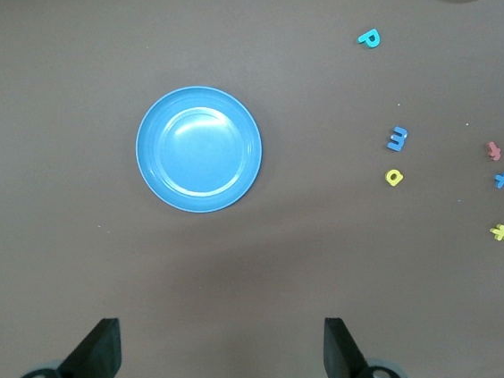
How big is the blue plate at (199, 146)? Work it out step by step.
True size ≈ 19.7 cm
Edges: (198, 87), (198, 212)
Apparent size = 212 - 87 = 125 px
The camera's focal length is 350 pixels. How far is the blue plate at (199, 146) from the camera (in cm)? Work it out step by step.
Depth = focal length × true size / apparent size = 350 × 19.7 / 125 = 55.2 cm
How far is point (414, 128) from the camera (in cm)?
57.1
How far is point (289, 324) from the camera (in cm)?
62.4
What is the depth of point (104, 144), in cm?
56.2
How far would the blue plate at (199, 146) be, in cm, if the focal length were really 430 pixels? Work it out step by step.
Depth = focal length × true size / apparent size = 430 × 19.7 / 125 = 67.8 cm
